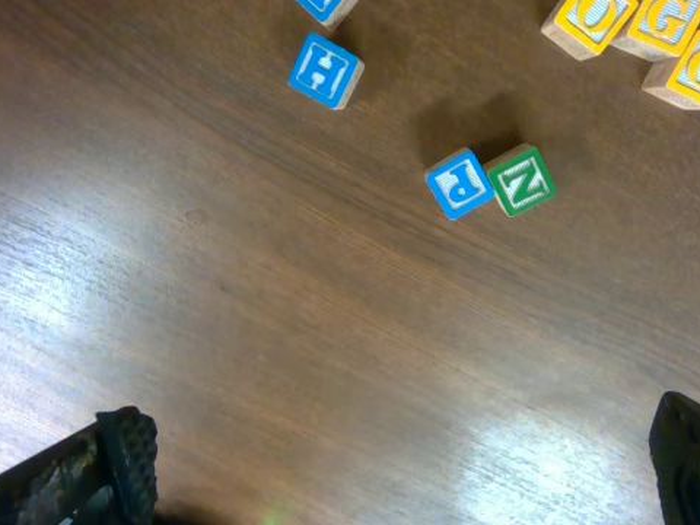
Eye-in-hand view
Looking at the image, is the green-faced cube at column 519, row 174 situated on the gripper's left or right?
Right
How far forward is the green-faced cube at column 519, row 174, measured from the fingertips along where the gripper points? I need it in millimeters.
188 millimeters
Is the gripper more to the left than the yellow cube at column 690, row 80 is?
Yes
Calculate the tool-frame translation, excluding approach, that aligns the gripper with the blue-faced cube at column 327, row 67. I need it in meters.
Left: 0.033 meters, then up: 0.055 meters
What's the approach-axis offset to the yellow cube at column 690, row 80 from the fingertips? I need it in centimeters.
18.8 centimeters
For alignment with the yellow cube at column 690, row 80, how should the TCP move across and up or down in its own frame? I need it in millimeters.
Right: 156 millimeters, then up: 50 millimeters
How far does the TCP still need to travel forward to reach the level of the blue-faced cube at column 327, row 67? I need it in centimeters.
20.3 centimeters
